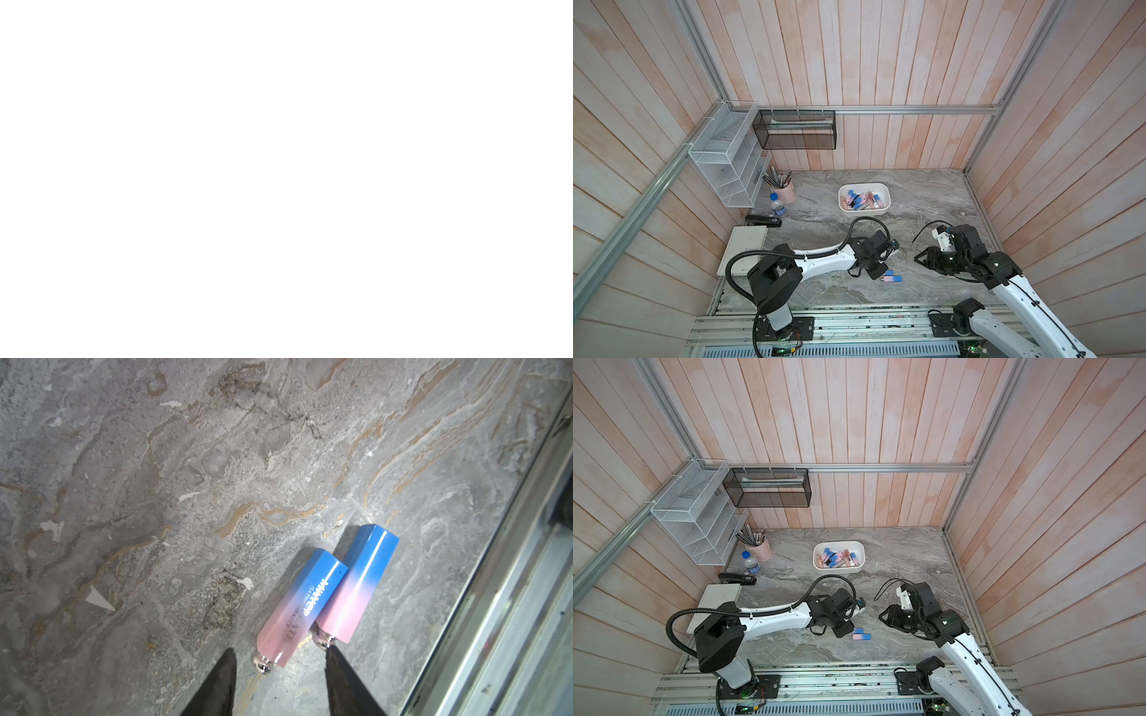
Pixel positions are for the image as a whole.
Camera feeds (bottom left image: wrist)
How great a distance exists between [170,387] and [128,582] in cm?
11.7

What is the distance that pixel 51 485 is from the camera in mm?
120

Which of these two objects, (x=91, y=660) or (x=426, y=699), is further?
(x=426, y=699)

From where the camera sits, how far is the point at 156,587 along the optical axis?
128 millimetres

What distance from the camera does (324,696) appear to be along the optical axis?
0.461 ft

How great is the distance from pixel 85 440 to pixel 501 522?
288mm

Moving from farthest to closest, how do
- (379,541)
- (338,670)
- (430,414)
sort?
1. (430,414)
2. (379,541)
3. (338,670)

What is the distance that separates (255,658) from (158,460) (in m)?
0.135

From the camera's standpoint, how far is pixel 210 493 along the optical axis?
0.129 metres

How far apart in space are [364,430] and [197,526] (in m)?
0.127

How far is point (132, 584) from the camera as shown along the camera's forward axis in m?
0.126

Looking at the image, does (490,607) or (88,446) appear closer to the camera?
(88,446)

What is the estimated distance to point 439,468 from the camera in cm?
14.4

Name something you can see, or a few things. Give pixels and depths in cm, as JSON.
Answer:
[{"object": "lettered pink-to-blue faceted plastic lipstick", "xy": [302, 606], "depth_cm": 11.9}]

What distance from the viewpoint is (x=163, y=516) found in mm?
127

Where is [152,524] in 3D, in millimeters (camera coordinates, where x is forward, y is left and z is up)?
(126, 81, 10)

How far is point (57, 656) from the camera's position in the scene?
0.124 metres

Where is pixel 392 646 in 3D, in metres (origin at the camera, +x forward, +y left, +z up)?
(0.145, -0.081, -0.072)
